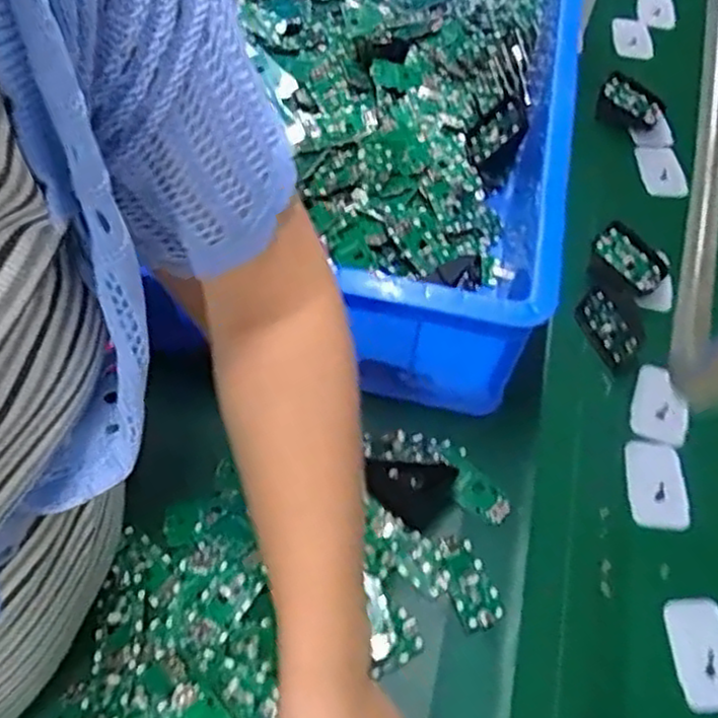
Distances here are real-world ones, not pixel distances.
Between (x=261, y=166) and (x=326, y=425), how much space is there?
0.406 feet

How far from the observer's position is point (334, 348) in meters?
0.355

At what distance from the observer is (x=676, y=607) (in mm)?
528

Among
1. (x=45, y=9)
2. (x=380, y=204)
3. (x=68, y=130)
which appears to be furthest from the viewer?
(x=380, y=204)

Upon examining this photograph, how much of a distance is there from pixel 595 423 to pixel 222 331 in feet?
1.230

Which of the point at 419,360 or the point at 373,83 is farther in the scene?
the point at 373,83

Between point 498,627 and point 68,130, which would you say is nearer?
point 68,130

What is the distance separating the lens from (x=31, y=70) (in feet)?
0.681

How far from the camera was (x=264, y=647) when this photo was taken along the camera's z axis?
1.527 feet

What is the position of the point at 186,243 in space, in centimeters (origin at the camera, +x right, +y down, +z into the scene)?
(-6.9, -4.6, 29.7)

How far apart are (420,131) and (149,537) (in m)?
0.453

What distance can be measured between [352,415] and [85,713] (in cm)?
26.8

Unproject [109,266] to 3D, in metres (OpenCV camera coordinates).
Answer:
(-0.084, -0.031, 0.249)

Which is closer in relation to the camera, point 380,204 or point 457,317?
point 457,317

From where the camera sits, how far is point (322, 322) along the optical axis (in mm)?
353

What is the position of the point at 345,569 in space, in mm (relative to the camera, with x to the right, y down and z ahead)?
(-7, 101, 353)

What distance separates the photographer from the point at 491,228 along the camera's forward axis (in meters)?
0.683

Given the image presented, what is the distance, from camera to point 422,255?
643mm

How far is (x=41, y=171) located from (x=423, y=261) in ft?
1.460

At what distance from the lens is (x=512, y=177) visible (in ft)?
2.369

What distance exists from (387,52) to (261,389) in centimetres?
55.7

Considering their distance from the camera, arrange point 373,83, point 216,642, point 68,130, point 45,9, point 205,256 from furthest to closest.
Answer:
point 373,83
point 216,642
point 205,256
point 68,130
point 45,9

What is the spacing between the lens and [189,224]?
0.290m
